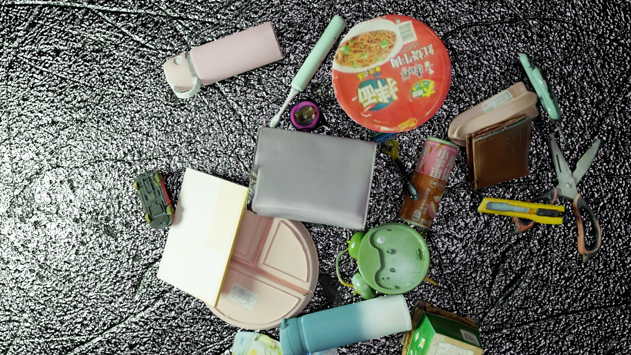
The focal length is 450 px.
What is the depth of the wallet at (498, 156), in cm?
73.5
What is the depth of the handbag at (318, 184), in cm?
74.7
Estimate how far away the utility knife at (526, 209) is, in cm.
75.3
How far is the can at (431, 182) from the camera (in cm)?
75.9
